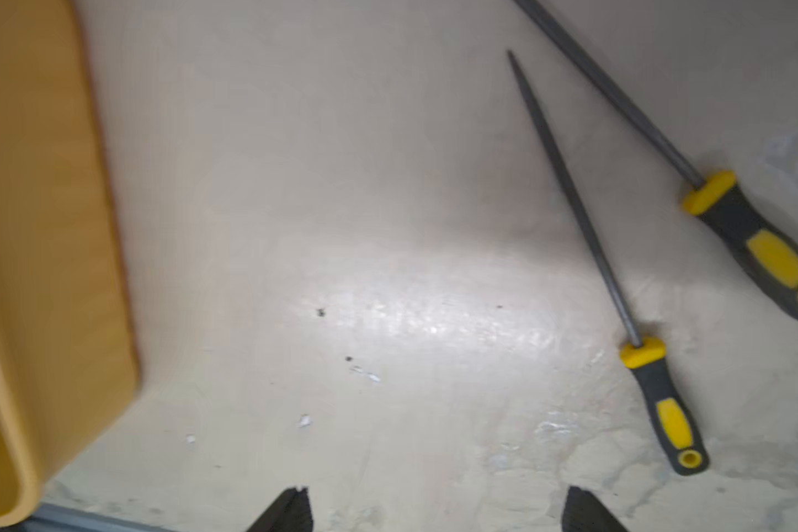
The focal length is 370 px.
How far must the arm move sideways so the gripper is aligned with the yellow tray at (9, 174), in centimetres? Answer: left 15.2 cm
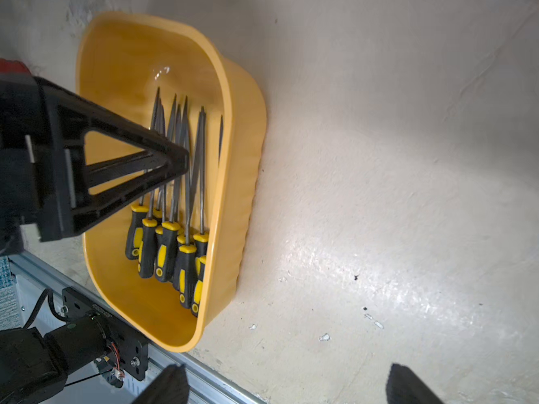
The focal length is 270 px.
How far must the arm move sideways so the gripper is aligned with the yellow tray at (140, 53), in centimetres? Answer: left 13.7 cm
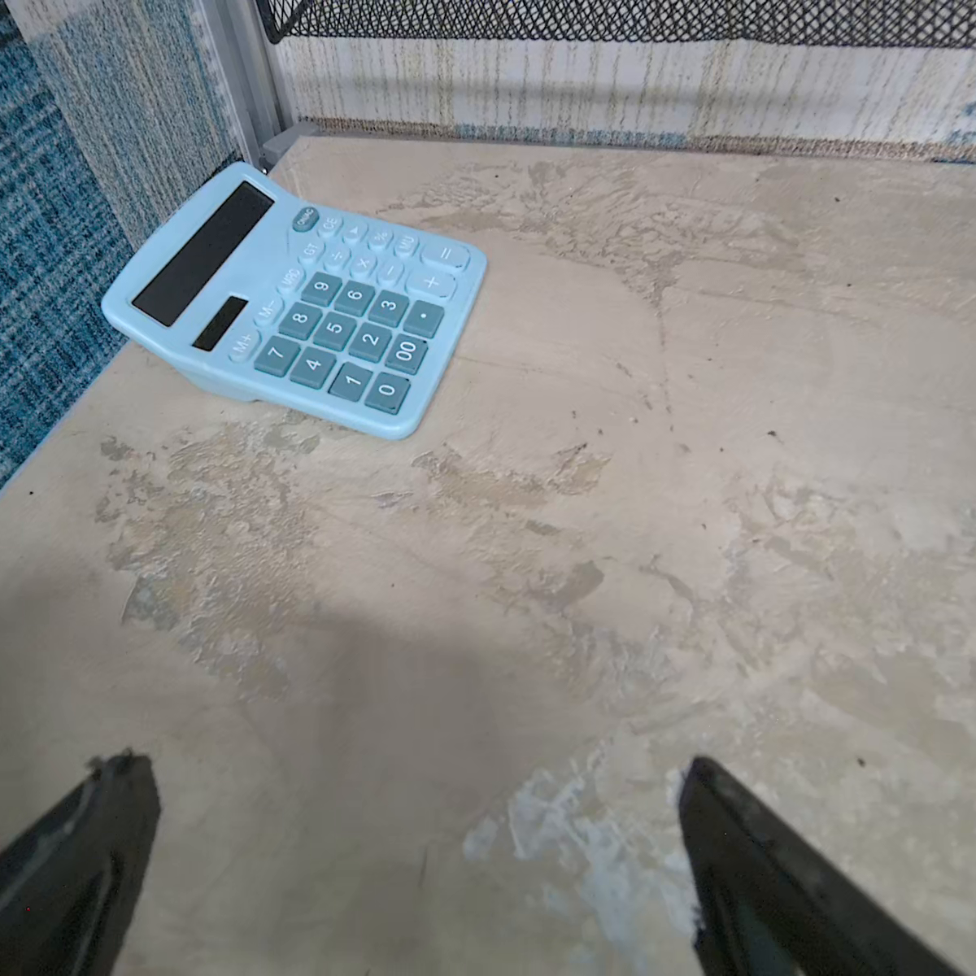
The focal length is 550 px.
How far must the arm move sideways so the gripper is aligned with the blue calculator, in centimetres? Answer: left 5.2 cm
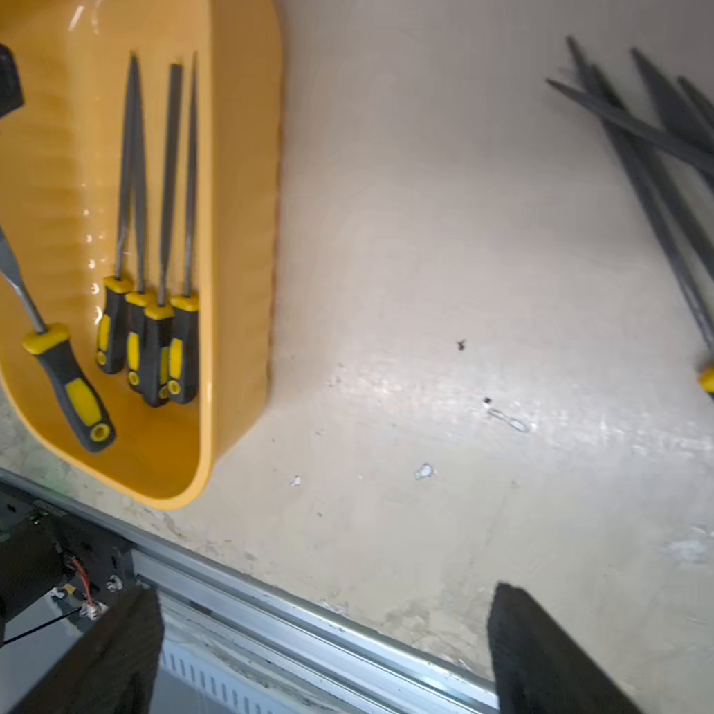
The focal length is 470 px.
How far must the arm move sideways so the gripper is aligned with the yellow tray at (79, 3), in centimetres? Answer: left 13.6 cm
